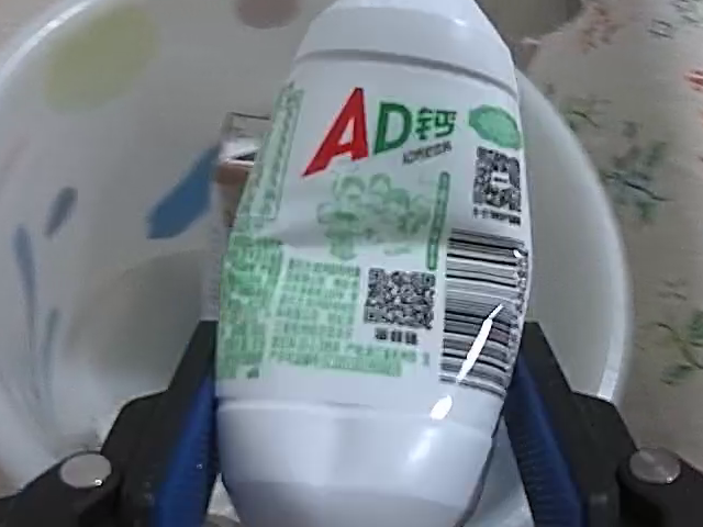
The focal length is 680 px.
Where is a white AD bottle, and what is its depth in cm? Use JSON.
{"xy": [385, 250], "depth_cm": 10.5}
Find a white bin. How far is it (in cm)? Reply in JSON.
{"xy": [0, 250], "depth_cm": 17.2}
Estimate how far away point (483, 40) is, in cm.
11.8
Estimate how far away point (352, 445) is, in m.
0.09
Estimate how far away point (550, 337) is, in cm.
19.2
